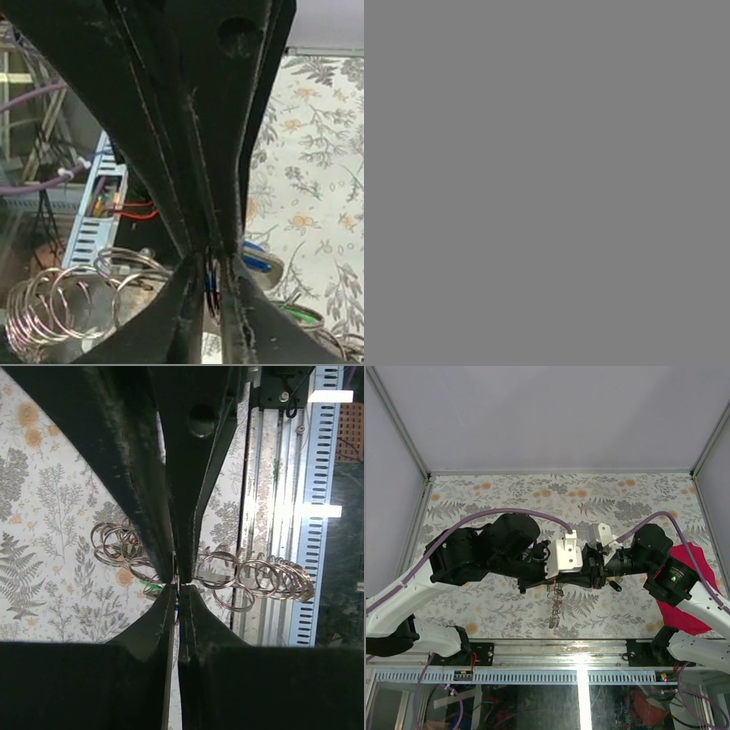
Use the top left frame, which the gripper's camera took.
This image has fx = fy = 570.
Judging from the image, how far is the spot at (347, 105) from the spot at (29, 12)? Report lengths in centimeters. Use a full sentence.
The Euclidean distance from the spot at (347, 105) to the spot at (29, 12) measures 61.4 cm.
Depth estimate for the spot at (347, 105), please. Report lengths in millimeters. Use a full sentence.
The spot at (347, 105) has a depth from the camera of 663 mm.
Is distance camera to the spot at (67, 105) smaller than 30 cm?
no
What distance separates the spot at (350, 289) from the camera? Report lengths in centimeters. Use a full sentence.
The camera sees the spot at (350, 289) at a depth of 50.9 cm.
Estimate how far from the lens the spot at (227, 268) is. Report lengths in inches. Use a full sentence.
Measured from the camera, the spot at (227, 268) is 5.1 in away.
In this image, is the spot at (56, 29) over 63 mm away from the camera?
yes
